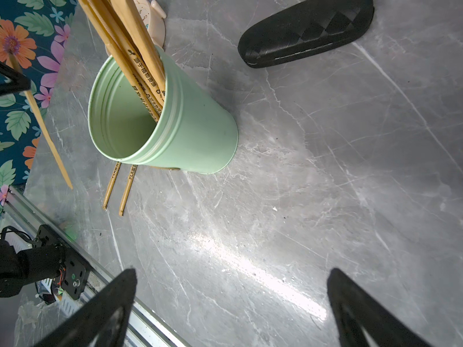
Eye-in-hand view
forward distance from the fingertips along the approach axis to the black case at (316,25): 8.5 inches
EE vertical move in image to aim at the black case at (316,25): Up
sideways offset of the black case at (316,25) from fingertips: Right: 4.2 inches
